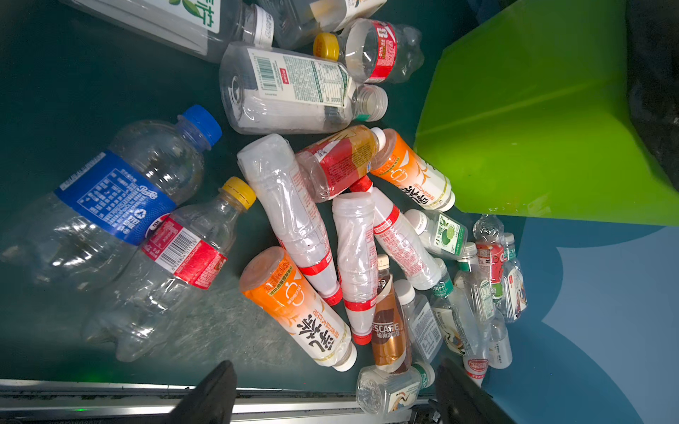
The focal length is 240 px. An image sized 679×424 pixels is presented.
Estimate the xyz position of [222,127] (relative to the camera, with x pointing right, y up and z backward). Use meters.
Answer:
(-0.115, 0.099, -0.243)

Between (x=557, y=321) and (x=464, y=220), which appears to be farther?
(x=557, y=321)

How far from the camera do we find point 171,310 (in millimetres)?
187

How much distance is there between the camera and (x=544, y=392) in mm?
642

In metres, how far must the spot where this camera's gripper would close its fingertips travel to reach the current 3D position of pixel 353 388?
0.348

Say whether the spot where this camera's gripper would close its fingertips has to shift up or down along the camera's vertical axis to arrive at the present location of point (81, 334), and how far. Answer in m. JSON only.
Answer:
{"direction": "down", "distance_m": 0.029}

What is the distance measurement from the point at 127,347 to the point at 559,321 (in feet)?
3.014

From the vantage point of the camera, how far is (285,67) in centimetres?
21.0

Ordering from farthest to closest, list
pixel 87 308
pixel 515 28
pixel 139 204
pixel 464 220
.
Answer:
1. pixel 464 220
2. pixel 515 28
3. pixel 87 308
4. pixel 139 204

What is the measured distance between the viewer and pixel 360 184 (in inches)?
11.76

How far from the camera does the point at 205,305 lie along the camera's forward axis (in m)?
0.250

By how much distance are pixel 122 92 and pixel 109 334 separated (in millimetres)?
181

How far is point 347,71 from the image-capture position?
0.256 m

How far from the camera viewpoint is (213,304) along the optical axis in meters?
0.254

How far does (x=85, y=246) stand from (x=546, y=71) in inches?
17.24

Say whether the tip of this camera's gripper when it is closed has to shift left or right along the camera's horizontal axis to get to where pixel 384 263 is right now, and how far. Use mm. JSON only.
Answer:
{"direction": "right", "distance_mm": 72}

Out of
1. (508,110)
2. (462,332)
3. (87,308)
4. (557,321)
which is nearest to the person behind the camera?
(87,308)

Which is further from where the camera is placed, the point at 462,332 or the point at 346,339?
the point at 462,332

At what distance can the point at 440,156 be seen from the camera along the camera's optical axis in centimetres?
36.6

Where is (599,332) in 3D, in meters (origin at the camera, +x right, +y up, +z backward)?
(0.666, -0.235, -0.594)

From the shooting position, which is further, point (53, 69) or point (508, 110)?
point (508, 110)

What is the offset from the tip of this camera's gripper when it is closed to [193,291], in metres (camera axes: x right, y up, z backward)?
(-0.114, 0.005, -0.100)

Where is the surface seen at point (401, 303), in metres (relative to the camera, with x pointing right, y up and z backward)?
(0.107, -0.109, -0.381)

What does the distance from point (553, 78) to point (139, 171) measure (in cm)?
39.1

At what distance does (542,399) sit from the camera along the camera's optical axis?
0.641 meters

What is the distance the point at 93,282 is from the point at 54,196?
0.192 ft

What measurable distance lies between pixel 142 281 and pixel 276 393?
0.712 ft
